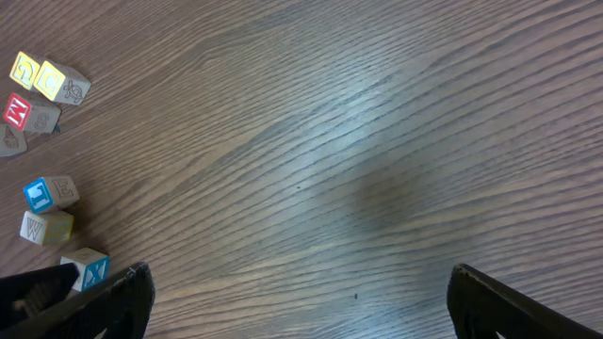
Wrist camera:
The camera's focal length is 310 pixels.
Question: Which direction, right or left, would a camera pan that heads away from the cream hammer-marked cube seen at x=44, y=227?
(1) left
(2) right
Answer: 2

Question: Cropping in from just one edge, from which edge, bottom or top, would the pale block seen at x=32, y=114 survive longer than the cream hammer-marked cube seen at x=44, y=227?
(1) bottom
(2) top
Answer: 1

Question: Were the photo printed and hung upside down on a wall, which of the pale block seen at x=32, y=114 or the cream hammer-marked cube seen at x=44, y=227 would be seen nearer the floor?
(1) the pale block
(2) the cream hammer-marked cube
Answer: 1

